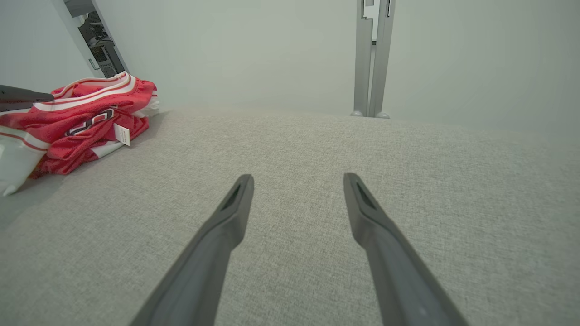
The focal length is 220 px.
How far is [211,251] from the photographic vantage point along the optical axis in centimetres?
6.9

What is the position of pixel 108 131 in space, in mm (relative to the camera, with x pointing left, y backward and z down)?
(271, -327, -45)

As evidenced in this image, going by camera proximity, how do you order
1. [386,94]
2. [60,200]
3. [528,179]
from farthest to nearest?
[386,94] > [60,200] > [528,179]

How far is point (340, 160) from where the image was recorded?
0.241m

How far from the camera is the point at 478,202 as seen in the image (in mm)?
175

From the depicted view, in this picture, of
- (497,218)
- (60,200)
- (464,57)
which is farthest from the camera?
(464,57)

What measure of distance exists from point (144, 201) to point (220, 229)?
0.200 meters

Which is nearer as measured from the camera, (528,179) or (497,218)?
(497,218)

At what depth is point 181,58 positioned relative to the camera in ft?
2.596

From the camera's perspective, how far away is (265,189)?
0.218m

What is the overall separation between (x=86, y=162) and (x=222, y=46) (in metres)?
0.524

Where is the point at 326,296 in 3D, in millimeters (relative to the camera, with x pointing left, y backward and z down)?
(-22, -136, 83)

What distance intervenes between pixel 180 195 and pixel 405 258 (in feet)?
0.721

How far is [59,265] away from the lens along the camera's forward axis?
186 mm

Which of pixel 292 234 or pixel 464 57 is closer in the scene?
pixel 292 234

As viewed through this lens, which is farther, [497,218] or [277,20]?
[277,20]

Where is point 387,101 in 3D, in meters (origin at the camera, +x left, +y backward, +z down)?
(-0.259, -0.588, -0.160)

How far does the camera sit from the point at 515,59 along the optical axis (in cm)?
42.5

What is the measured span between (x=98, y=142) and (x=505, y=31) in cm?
74.3

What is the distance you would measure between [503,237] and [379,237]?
14.4cm

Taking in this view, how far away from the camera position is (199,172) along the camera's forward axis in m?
0.256

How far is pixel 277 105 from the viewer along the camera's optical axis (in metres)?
0.734

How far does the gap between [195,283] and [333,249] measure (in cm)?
11.8
